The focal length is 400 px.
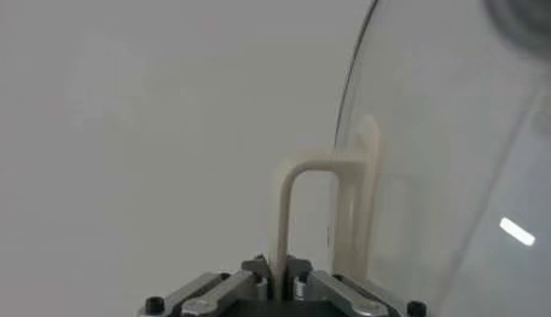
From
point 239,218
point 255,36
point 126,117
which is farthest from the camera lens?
point 239,218

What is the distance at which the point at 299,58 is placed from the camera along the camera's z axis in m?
0.496

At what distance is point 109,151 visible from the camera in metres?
0.543

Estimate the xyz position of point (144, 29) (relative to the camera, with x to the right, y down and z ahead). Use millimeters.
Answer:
(-158, -154, 472)

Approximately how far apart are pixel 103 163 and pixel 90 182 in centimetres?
3.7

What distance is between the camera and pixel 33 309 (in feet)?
2.129

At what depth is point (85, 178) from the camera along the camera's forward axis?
55.9 cm

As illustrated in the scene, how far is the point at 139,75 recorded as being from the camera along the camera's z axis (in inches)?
19.54

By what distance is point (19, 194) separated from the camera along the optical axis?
0.570m

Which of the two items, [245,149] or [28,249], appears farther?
[28,249]

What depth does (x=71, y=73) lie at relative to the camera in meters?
0.497

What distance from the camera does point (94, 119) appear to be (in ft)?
1.712

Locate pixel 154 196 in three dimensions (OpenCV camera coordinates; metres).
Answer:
(-0.179, 0.056, 0.576)

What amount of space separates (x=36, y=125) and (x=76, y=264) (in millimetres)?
234

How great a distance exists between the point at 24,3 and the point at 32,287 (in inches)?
17.49

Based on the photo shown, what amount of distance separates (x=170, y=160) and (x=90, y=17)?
8.07 inches

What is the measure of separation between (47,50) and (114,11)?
0.345 ft

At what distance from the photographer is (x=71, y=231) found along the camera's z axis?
59.3 centimetres

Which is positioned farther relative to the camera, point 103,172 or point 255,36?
point 103,172

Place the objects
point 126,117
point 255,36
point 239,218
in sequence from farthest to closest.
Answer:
point 239,218, point 126,117, point 255,36

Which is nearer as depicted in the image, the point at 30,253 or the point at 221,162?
the point at 221,162

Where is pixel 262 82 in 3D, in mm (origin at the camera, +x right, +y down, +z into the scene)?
(-17, -96, 507)

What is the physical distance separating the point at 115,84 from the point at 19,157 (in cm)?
19.0
